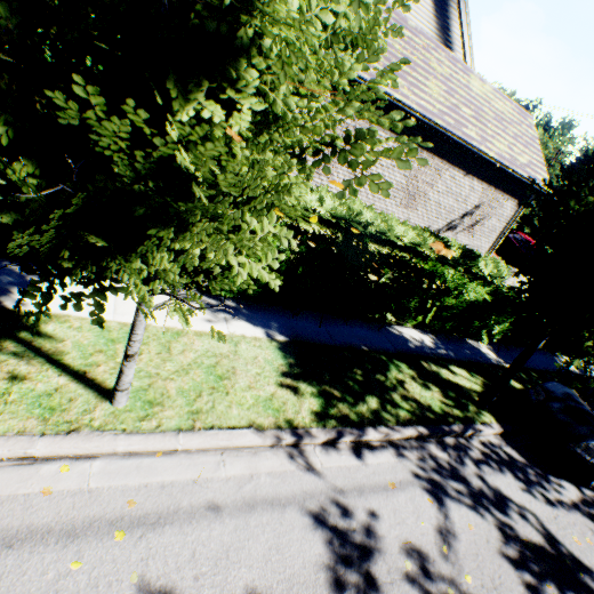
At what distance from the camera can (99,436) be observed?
4001mm

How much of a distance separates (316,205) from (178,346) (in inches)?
238

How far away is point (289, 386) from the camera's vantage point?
19.1 ft

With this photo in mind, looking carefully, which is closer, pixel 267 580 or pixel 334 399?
pixel 267 580

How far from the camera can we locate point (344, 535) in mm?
4265

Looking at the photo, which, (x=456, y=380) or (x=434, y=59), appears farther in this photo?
(x=434, y=59)

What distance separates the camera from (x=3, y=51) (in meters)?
5.65

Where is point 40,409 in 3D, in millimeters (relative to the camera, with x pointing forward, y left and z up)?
(4001, 2663, -1171)

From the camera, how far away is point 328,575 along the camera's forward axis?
12.6 feet

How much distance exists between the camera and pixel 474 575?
4.48 metres

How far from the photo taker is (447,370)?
8.50 metres

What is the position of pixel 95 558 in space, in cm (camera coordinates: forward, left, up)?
(325, 170, -221)

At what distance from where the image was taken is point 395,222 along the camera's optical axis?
38.0ft

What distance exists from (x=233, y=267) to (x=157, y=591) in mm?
2840

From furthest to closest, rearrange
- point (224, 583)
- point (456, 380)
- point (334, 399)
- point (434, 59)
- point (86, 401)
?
1. point (434, 59)
2. point (456, 380)
3. point (334, 399)
4. point (86, 401)
5. point (224, 583)

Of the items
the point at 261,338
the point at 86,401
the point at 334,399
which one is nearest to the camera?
the point at 86,401

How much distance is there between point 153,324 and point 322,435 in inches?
120

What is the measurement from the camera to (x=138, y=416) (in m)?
4.37

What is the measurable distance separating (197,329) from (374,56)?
471cm

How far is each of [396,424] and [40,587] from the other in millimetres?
4823

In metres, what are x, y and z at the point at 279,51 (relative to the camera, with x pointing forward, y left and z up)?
(1.93, 0.09, 1.31)

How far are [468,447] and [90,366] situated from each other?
6296mm
